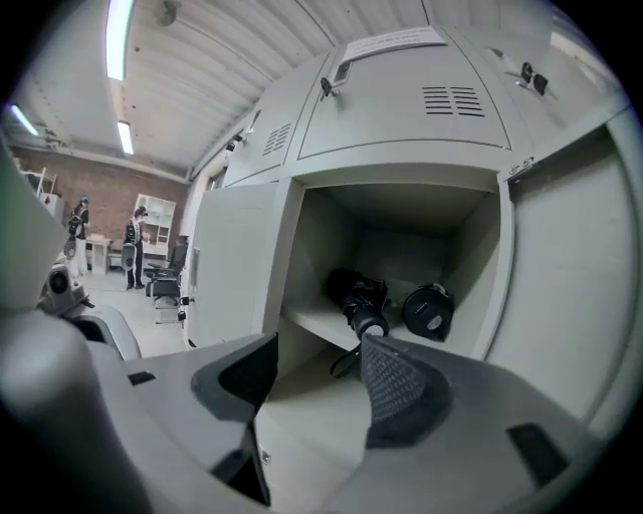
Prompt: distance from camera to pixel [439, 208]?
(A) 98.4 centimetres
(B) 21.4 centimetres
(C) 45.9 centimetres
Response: B

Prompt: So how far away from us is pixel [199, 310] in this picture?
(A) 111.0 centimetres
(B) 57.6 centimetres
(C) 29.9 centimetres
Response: C

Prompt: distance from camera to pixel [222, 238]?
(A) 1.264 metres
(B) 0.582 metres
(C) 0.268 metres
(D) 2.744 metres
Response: C

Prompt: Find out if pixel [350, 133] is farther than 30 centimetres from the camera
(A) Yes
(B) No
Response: B

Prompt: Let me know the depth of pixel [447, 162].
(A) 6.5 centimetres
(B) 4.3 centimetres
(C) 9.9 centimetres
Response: C

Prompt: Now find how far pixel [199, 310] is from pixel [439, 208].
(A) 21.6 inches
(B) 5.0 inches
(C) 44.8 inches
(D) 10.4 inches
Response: A

